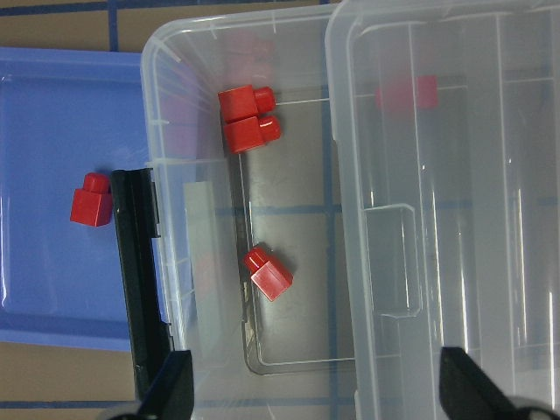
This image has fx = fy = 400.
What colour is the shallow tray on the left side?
Blue

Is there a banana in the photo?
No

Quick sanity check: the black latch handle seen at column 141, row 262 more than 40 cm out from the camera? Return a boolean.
false

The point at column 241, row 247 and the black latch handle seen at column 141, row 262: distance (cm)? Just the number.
17.6

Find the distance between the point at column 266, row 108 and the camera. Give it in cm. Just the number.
43.9

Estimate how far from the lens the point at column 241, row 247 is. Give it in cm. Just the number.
47.3

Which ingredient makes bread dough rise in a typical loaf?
Yeast

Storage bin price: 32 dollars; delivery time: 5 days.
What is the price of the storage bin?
32 dollars

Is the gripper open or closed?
The gripper is open.

